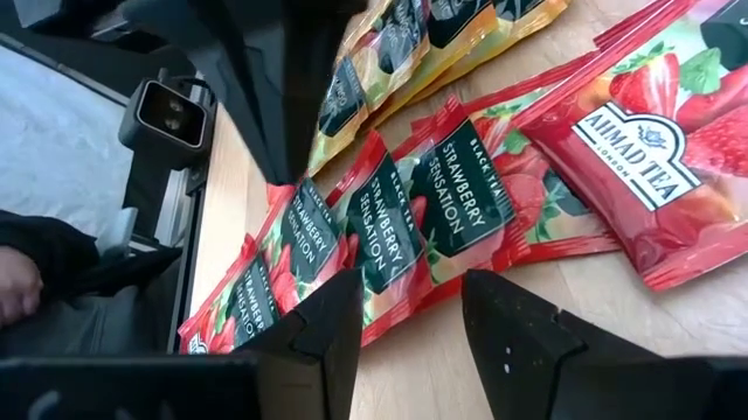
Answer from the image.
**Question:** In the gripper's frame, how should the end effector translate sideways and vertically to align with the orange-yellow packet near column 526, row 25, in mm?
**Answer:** 46 millimeters right, 71 millimeters up.

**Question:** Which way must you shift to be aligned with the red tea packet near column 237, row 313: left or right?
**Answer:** Left.

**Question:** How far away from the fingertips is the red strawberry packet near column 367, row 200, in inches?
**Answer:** ~1.6 inches.

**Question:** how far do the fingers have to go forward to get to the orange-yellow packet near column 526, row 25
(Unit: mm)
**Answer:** ~64 millimeters.

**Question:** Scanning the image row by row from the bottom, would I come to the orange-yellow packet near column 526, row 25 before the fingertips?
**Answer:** No.

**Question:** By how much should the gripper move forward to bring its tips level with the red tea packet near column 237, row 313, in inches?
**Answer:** ~2.0 inches.

